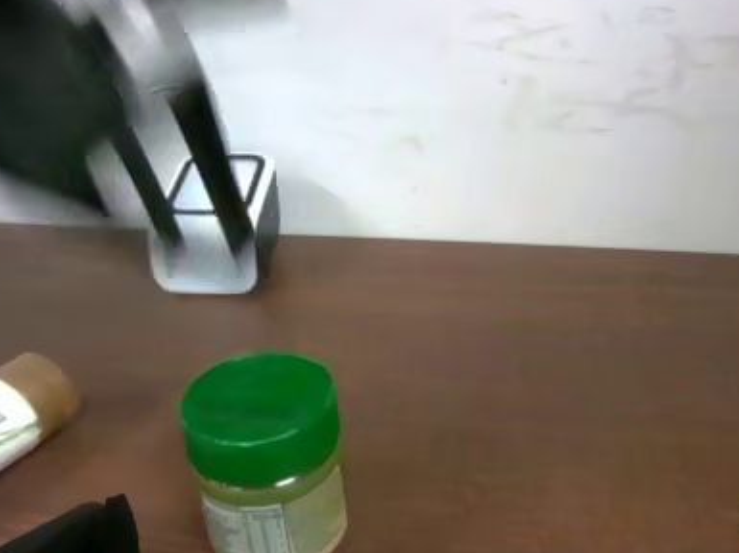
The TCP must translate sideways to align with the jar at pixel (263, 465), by 0.065 meters left.
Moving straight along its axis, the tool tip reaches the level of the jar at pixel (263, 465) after 0.128 meters.
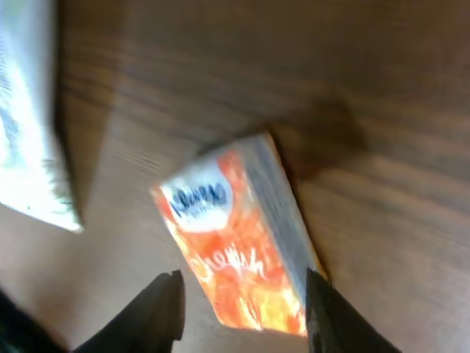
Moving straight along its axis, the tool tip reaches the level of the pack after 0.030 meters.
